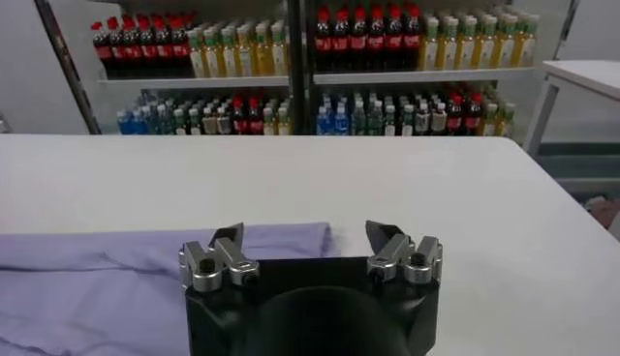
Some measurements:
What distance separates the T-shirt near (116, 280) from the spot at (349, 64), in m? I'd say 1.244 m.
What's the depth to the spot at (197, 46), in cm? The depth is 136.6 cm.
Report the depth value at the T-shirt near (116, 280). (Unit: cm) About 34.7 cm.
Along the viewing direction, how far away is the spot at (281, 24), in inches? Somewhere near 52.7 in.
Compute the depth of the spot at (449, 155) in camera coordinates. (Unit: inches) It's 21.8 in away.
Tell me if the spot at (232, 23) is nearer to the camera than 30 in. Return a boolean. False
